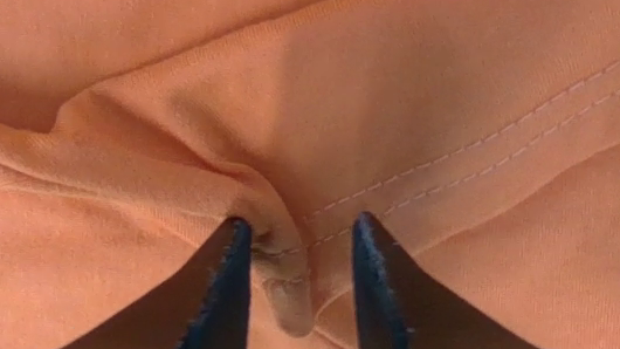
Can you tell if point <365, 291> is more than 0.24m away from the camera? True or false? False
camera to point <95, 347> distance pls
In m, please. 0.082
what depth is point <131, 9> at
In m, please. 0.139
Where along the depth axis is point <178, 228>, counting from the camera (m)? 0.153
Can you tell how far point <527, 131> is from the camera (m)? 0.137
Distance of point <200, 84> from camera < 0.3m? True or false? True
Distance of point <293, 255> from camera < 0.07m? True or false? False
